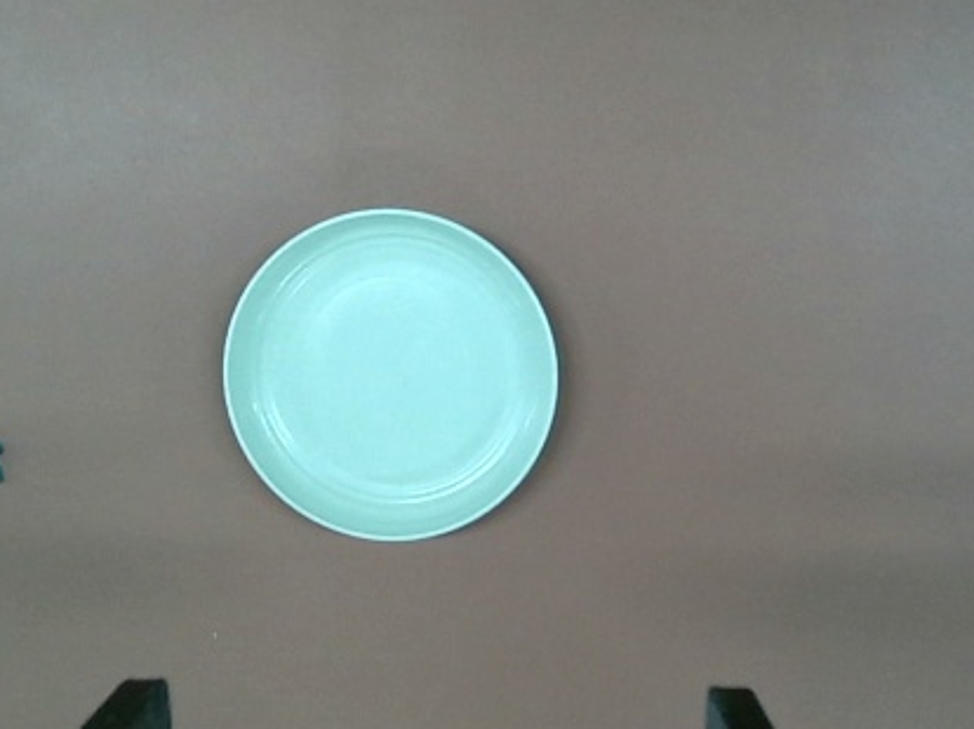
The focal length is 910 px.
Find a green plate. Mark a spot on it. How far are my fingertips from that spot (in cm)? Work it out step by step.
Where the fingertips would meet: pixel (447, 706), depth ≈ 16.4 cm
Green plate: pixel (389, 375), depth ≈ 55.8 cm
Forward = object depth - fingertip depth = 55.8 - 16.4 = 39.4 cm
Right of the fingertips ≈ -6.1 cm
Down from the fingertips ≈ -6.0 cm
Straight-line distance = √(forward² + right² + down²) = √(39.4² + (-6.1)² + (-6.0)²) = 40.3 cm
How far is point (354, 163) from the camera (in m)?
0.547
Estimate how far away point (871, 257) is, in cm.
54.3
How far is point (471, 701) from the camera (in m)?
0.591
